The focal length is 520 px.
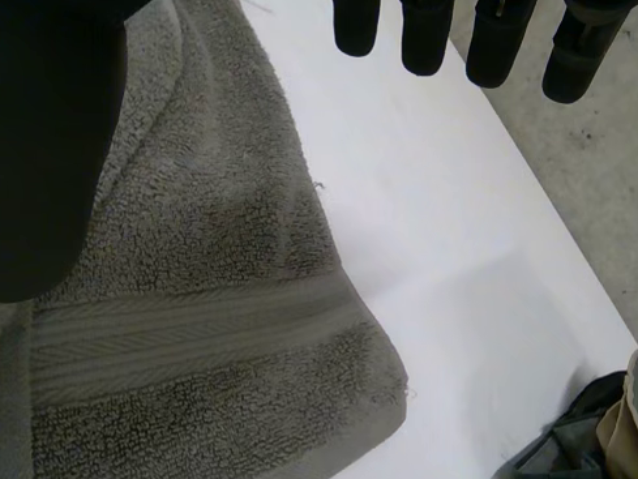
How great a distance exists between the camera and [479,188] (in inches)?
20.23

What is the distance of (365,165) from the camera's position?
39.4cm

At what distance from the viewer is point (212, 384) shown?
0.222m

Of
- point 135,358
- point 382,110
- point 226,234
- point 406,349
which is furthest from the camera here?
point 382,110

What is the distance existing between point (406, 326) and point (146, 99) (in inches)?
8.03

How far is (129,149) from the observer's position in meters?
0.252

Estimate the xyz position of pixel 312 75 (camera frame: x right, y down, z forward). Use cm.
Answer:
(-0.5, -12.9, 40.7)

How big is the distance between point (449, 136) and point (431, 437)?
0.328 meters

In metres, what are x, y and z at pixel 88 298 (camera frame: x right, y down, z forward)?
(-0.093, 0.024, 0.206)

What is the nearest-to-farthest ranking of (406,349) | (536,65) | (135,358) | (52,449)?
(52,449), (135,358), (406,349), (536,65)

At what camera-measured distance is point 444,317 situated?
362 mm

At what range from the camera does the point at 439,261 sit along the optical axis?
0.394 meters

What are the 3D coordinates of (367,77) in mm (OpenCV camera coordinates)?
(44, -145, 467)

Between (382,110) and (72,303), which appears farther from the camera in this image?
(382,110)

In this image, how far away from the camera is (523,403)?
0.375 meters

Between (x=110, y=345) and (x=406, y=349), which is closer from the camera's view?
(x=110, y=345)

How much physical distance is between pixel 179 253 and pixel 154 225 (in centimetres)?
1.7

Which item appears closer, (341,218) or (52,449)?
(52,449)

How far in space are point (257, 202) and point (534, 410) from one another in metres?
0.264

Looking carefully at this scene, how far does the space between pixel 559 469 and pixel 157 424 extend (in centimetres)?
26.2

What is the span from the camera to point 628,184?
60.0cm

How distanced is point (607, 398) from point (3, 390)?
405 mm

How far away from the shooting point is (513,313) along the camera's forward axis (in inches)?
16.97
